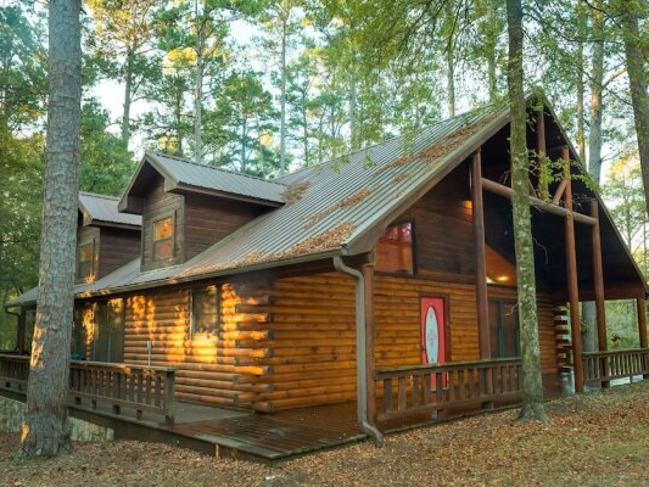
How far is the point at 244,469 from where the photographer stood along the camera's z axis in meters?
6.09

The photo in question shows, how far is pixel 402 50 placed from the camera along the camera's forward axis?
10.2 m

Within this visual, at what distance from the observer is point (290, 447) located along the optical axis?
658 cm

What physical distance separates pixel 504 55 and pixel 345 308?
18.0 ft

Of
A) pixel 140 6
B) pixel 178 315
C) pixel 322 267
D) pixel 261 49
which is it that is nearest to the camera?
pixel 322 267

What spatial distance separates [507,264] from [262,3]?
14.6 meters

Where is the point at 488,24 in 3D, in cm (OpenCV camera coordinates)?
(286, -380, 949)

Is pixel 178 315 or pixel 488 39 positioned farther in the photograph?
pixel 178 315

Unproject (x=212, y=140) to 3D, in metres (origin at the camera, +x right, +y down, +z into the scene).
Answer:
(-6.16, -5.66, 30.17)

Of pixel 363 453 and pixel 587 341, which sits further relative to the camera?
pixel 587 341

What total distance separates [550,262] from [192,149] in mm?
20994

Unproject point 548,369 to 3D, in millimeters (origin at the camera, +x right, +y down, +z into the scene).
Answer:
(6761, 3803, 16463)

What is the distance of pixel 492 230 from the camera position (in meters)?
14.6

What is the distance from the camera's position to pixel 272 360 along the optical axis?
9.55 meters

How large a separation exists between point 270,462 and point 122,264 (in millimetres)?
11331

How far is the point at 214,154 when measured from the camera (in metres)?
31.8

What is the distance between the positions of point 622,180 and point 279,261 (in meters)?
38.7

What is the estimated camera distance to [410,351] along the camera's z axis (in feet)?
39.2

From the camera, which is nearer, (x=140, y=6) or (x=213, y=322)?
(x=213, y=322)

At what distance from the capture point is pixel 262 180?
13473 mm

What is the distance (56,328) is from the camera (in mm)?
7615

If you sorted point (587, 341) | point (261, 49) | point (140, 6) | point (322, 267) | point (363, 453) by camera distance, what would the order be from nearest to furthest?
point (363, 453) → point (322, 267) → point (587, 341) → point (140, 6) → point (261, 49)

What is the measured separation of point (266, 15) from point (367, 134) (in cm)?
1785
